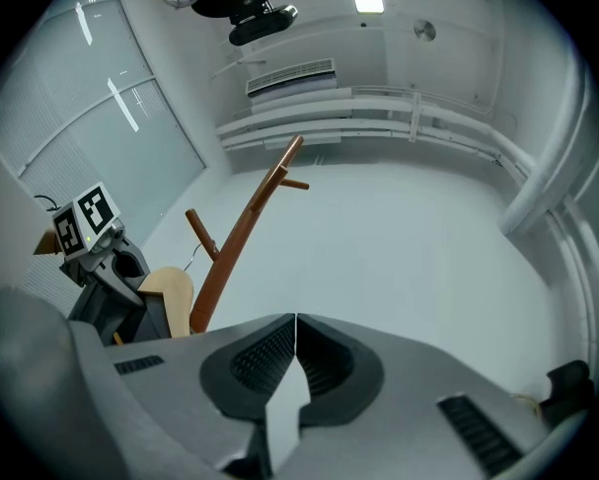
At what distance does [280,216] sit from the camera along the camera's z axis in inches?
39.45

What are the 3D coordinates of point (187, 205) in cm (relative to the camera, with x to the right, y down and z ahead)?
(-99.8, -30.6, 111.9)

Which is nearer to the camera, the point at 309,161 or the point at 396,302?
the point at 396,302

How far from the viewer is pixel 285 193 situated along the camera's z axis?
1136 mm

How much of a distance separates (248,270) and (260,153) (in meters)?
1.491

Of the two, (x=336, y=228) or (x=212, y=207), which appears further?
(x=212, y=207)

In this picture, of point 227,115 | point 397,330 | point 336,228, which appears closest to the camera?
point 397,330

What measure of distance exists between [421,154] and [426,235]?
3.197 ft

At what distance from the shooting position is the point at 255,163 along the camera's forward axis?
4.989 ft

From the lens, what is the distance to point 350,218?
2.857 feet

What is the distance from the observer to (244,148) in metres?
1.540

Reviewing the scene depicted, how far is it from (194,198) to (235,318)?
112.9 centimetres

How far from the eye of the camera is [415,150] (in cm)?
111.7

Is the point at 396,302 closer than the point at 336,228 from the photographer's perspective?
Yes

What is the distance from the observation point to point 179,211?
3.480 feet

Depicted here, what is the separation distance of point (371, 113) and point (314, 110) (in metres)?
0.471

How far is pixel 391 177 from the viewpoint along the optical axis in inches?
39.18

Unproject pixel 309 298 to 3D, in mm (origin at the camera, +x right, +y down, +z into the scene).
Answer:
(47, 273, 665)

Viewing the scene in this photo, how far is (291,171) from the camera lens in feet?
4.281

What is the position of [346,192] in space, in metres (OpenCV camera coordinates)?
(0.335, -0.338, 1.003)

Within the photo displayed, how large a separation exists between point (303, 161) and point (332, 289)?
4.005 ft

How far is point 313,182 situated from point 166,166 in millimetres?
1230

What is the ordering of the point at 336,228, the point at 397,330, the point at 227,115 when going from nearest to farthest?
the point at 397,330, the point at 336,228, the point at 227,115
